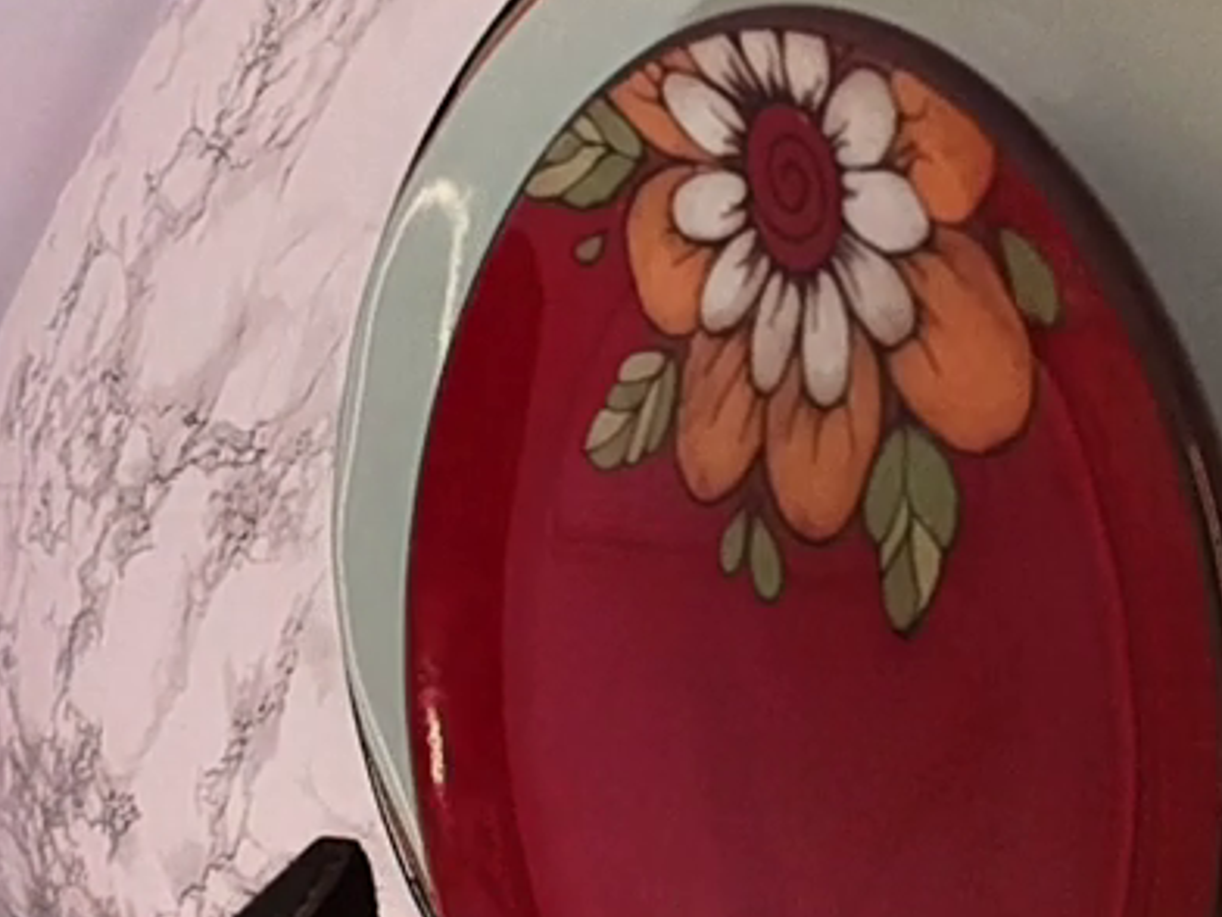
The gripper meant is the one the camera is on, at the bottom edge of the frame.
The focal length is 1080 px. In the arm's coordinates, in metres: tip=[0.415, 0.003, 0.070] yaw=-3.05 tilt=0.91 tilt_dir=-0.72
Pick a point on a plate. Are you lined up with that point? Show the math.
Plate: pixel (830, 672)
Where the gripper would land if it went straight down: (854, 837)
Offset right in the image: about -0.003 m
Offset up in the image: about 0.018 m
Image right, in the arm's axes = (cos(yaw), sin(yaw)) = (cos(-3.05), sin(-3.05)) = (-0.996, -0.091)
Image up, in the arm's axes = (-sin(yaw), cos(yaw)) = (0.091, -0.996)
Move = offset right * image right + offset up * image up = -0.003 * (-0.996, -0.091) + 0.018 * (0.091, -0.996) = (0.005, -0.018) m
Target = tip + move = (0.415, 0.003) + (0.005, -0.018) = (0.420, -0.015) m
Length of the move = sqrt(0.005^2 + (-0.018)^2) = 0.019 m
Lined up (within 0.02 m)? 0.019 < 0.02, so yes
